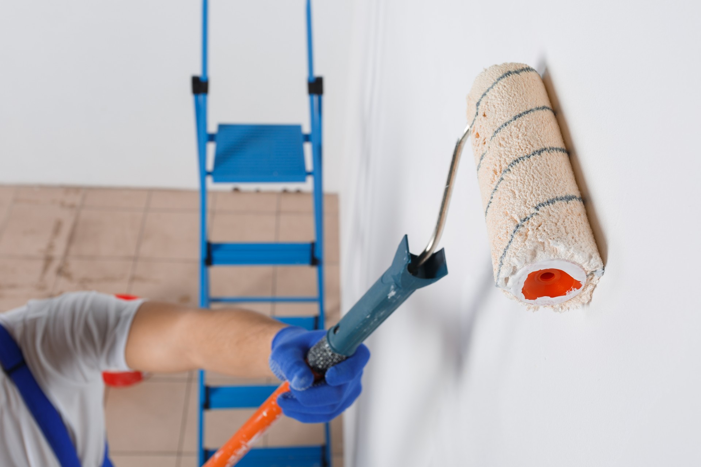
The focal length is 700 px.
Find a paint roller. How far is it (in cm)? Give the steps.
Pixel: (531, 191)
Opposite edges: (497, 65), (560, 309)
Apparent span = √((560 − 497)² + (309 − 65)²) = 252 px
True span ≈ 19.7 cm
Distance from the camera = focal length × true span ÷ apparent span = 700 × 19.7 ÷ 252 = 54.7 cm
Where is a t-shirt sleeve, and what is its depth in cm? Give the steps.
Pixel: (79, 332)
Opposite edges: (22, 332), (128, 332)
Apparent span = 128 − 22 = 106 px
True span ≈ 20.1 cm
Distance from the camera = focal length × true span ÷ apparent span = 700 × 20.1 ÷ 106 = 132.7 cm
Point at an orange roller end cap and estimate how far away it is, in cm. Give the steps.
Pixel: (549, 284)
Opposite edges: (523, 286), (580, 282)
Apparent span = √((580 − 523)² + (286 − 282)²) = 57 px
True span ≈ 4.5 cm
Distance from the camera = focal length × true span ÷ apparent span = 700 × 4.5 ÷ 57 = 55.3 cm
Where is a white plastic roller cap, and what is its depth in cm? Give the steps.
Pixel: (543, 265)
Opposite edges: (510, 287), (586, 275)
Apparent span = √((586 − 510)² + (287 − 275)²) = 77 px
True span ≈ 5.8 cm
Distance from the camera = focal length × true span ÷ apparent span = 700 × 5.8 ÷ 77 = 52.7 cm
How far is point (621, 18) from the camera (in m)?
0.520
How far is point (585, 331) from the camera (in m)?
0.553
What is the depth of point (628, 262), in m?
0.513
